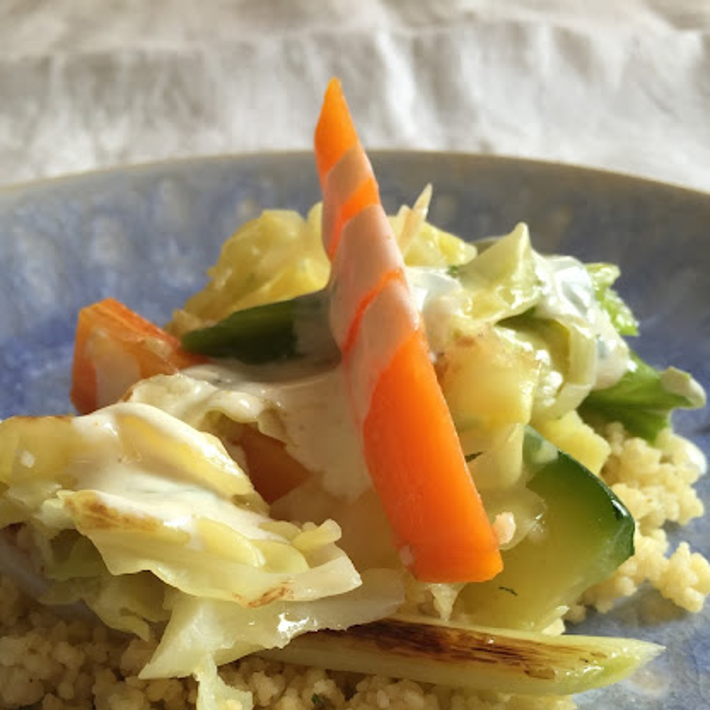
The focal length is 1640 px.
Tell me the distance from the viewpoint to the plated vegetable stack at pixel 403,429. Round it.
Answer:
The depth is 26 cm.
Tell me the distance from the camera to the charred leek stalk at pixel 471,656. Round it.
Answer:
I'd estimate 27 cm.
What is the true 3D distance from the curled carrot strip at pixel 396,374 to the charred leek stalk at pixel 471,656? Round it.
Answer:
~5 cm
how far away is point 446,465 from the camera in this shot
Round it.
Answer:
I'd say 26 cm.
What is the depth value of point 555,523? Round it.
Answer:
Close to 27 cm.
What distance is there between the plated vegetable stack at pixel 403,429 and point 282,359? Round it.
Answer:
Roughly 4 cm in a straight line.
What's the depth to point 593,649? Round it.
Answer:
Roughly 27 cm from the viewpoint.
